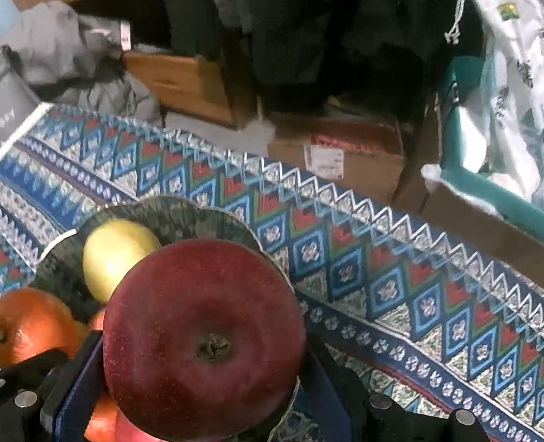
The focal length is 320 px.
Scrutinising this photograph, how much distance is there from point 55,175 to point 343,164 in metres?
0.49

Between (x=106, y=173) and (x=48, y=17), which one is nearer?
(x=106, y=173)

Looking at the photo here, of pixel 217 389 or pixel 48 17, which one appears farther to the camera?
pixel 48 17

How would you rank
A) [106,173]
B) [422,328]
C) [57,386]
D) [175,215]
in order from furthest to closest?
1. [106,173]
2. [175,215]
3. [422,328]
4. [57,386]

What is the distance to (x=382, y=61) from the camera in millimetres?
437

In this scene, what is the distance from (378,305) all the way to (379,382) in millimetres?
58

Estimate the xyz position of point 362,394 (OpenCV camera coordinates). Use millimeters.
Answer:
(28, 48, 79)

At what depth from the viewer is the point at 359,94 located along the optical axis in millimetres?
677

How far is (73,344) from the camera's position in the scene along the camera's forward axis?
0.477 feet

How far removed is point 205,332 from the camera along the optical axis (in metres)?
0.09

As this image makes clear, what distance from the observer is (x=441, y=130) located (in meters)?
0.38

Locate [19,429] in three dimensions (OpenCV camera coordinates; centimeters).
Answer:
(-5.7, 4.9, 4.5)

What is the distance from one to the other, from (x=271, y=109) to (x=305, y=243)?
560 millimetres

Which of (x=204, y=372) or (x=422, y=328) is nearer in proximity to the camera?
(x=204, y=372)

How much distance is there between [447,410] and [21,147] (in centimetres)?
56.0

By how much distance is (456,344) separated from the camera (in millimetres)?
205

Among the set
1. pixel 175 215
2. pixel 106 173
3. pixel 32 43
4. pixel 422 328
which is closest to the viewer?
pixel 422 328

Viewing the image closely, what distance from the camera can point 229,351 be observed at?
0.09m

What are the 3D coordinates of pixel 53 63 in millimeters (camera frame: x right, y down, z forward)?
(-465, -383, 536)

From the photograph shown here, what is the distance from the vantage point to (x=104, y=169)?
31.7cm

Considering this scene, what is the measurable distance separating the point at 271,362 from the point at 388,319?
0.506ft

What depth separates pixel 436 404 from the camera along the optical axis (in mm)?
186

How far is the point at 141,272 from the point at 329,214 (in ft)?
0.63
